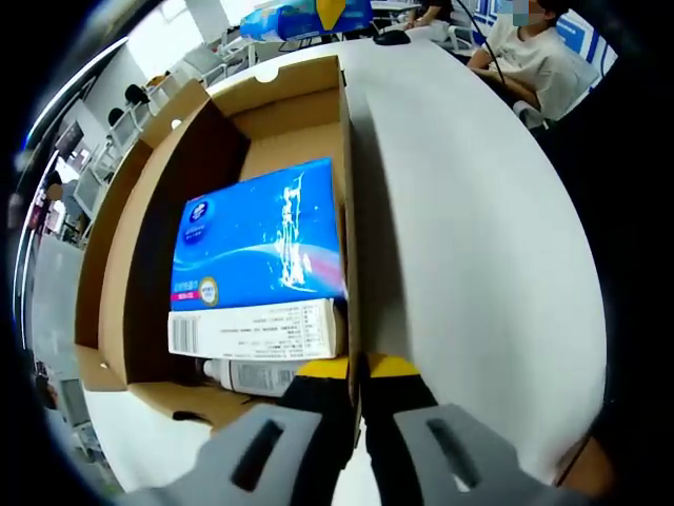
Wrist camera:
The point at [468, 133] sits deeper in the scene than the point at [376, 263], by 41mm.
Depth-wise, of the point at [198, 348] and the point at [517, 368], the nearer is the point at [198, 348].
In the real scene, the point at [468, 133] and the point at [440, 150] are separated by 58mm, point to point.
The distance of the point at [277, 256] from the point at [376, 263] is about 82mm.
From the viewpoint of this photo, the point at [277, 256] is 117mm away.
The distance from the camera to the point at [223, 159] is 210mm.
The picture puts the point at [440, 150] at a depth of 208mm.
